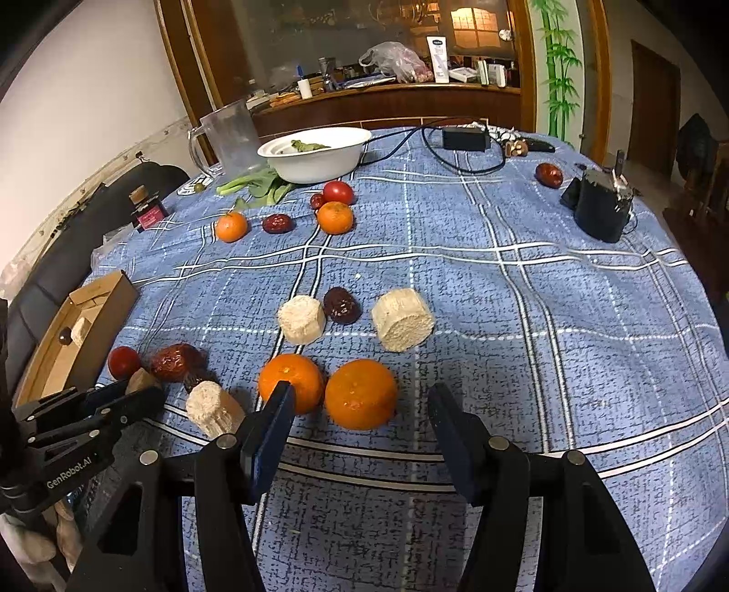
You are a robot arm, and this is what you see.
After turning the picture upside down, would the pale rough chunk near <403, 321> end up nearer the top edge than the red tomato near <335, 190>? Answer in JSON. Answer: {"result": "yes"}
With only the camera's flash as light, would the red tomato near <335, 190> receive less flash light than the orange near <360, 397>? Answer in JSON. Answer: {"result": "yes"}
